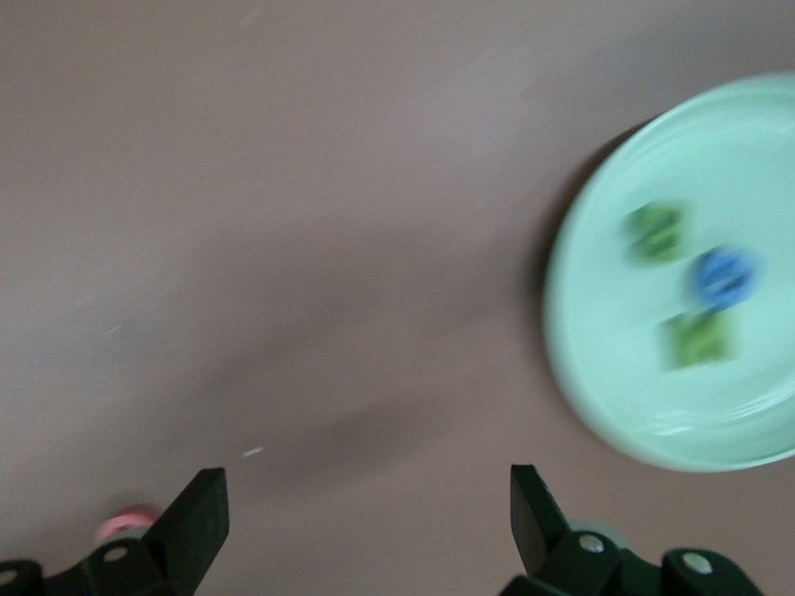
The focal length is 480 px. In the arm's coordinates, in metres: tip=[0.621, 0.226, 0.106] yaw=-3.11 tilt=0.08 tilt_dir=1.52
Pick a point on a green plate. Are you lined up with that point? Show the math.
Green plate: at (683, 381)
Spot straight below the gripper: (380, 368)
Error right in the picture ~ 0.172 m
Error up in the picture ~ -0.010 m
Picture right, in the arm's axes = (cos(yaw), sin(yaw)) = (cos(-3.11), sin(-3.11)) = (-1.000, -0.032)
Picture up, in the arm's axes = (-sin(yaw), cos(yaw)) = (0.032, -1.000)
Move = error right * picture right + error up * picture up = 0.172 * (-1.000, -0.032) + (-0.010) * (0.032, -1.000) = (-0.172, 0.004) m
Target = tip + move = (0.621, 0.226) + (-0.172, 0.004) = (0.449, 0.230) m
Length of the move = sqrt((-0.172)**2 + 0.004**2) = 0.172 m
Lined up (within 0.02 m)? 0.172 >= 0.02, so no
